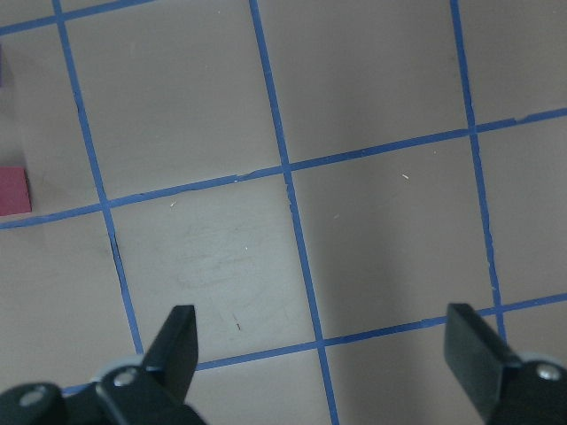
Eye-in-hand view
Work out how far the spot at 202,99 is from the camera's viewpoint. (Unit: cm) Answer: 52.8 cm
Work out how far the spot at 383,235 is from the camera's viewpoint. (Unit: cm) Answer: 53.7 cm
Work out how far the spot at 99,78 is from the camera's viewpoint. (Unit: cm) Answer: 52.7 cm
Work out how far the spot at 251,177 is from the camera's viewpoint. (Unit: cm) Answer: 53.5 cm
